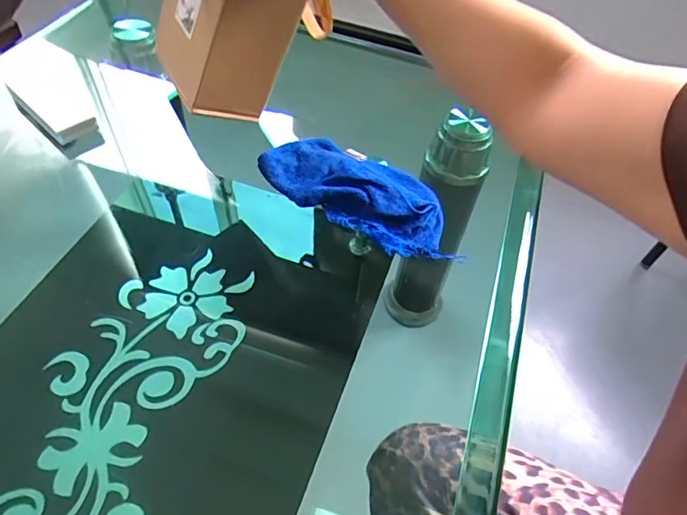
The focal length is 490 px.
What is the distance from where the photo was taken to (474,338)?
80.3 cm

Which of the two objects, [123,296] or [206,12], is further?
[123,296]

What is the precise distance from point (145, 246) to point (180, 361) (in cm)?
188.4

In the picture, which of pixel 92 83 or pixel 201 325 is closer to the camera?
pixel 201 325

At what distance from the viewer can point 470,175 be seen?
63.6cm

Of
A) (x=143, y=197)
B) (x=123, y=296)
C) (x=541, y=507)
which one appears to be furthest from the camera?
(x=143, y=197)

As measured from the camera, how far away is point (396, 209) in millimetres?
482

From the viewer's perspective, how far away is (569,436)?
83.2 centimetres

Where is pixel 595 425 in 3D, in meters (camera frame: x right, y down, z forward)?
(0.430, 0.285, 0.820)

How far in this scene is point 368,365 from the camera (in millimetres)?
879

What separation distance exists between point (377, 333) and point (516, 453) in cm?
43.4

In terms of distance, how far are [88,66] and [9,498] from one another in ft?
7.46

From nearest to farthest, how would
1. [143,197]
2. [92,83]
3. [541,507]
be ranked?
[541,507] < [92,83] < [143,197]

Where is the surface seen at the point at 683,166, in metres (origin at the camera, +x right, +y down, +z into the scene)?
(0.178, -0.048, 0.251)

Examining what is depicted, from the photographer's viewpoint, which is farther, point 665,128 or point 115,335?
point 115,335

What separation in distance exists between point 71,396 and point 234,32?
0.42 m

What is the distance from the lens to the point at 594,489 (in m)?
0.49

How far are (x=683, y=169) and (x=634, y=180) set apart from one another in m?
0.03

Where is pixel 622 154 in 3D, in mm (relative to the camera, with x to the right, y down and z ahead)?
(159, -58, 273)

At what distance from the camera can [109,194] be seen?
255.7 centimetres

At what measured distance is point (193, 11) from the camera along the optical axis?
1.676 feet

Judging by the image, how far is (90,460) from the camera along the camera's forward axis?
1.607 feet

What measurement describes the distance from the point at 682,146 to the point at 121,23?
69.4cm
